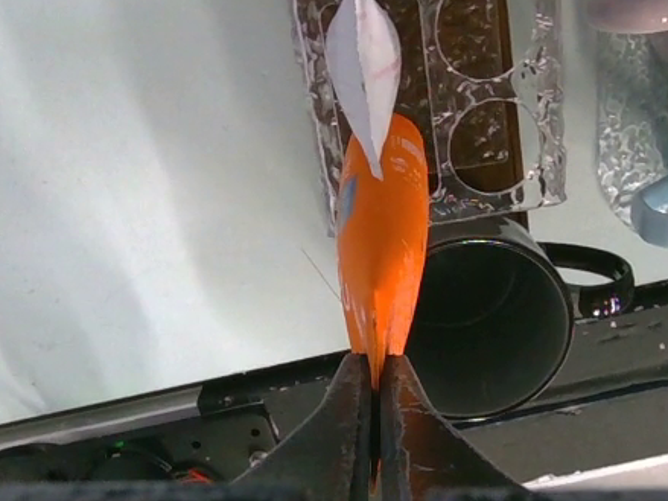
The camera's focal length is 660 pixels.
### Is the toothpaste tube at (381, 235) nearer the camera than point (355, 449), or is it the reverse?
point (355, 449)

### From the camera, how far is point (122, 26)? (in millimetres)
348

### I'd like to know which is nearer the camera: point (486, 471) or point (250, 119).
point (486, 471)

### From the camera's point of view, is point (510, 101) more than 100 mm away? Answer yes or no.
yes

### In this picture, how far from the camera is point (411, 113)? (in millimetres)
252

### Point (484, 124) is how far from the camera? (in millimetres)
254

